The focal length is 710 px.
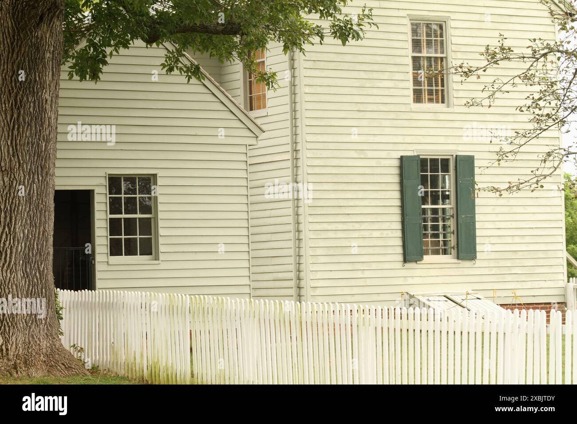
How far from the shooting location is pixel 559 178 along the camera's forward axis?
17578mm

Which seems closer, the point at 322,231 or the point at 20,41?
the point at 20,41

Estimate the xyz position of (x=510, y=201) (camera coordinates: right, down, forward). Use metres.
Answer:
(5.36, -0.25, 17.25)

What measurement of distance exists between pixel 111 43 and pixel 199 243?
13.8ft

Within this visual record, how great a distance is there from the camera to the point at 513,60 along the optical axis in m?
18.1

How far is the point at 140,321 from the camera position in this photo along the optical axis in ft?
36.7

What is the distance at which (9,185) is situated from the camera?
954 centimetres

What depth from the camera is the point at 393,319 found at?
8586 mm

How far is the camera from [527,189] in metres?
17.3

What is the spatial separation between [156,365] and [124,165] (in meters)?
4.63

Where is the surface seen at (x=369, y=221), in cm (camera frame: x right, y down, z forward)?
(183, 21, 1625)

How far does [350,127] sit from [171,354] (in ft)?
24.9

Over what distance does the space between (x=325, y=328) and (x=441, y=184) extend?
8707 mm

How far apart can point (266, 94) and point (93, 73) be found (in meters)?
4.58

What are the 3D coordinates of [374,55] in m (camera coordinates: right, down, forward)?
(1.99, -3.64, 16.56)

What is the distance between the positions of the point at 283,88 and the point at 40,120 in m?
7.26

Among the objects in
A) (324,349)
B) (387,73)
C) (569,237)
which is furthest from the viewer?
(569,237)

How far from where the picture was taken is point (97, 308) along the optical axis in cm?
1203

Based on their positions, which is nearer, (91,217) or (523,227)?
(91,217)

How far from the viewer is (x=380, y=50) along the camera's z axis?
653 inches

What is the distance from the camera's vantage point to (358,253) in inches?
634

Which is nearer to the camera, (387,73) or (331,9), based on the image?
(331,9)

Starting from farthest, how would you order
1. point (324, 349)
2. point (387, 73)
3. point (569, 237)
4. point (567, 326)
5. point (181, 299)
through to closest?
point (569, 237) > point (387, 73) > point (181, 299) > point (324, 349) > point (567, 326)
